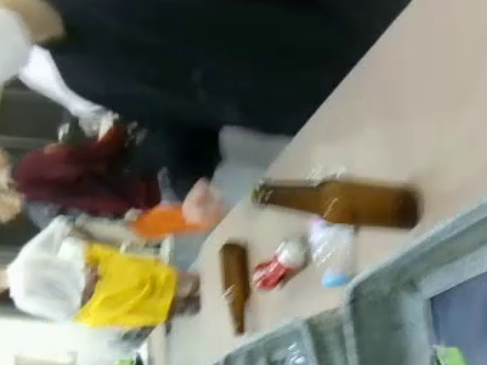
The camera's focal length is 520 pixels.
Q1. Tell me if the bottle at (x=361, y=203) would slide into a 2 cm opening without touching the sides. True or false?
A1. false

